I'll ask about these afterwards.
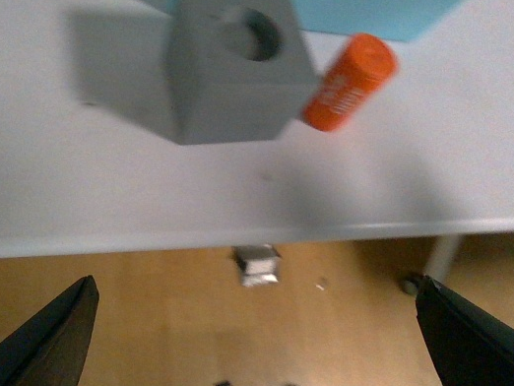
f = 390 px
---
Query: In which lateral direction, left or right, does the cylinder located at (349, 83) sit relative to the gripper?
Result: right
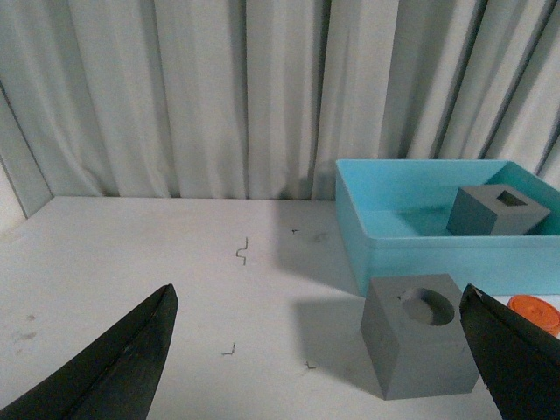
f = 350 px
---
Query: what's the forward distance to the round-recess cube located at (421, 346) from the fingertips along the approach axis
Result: about 0.125 m
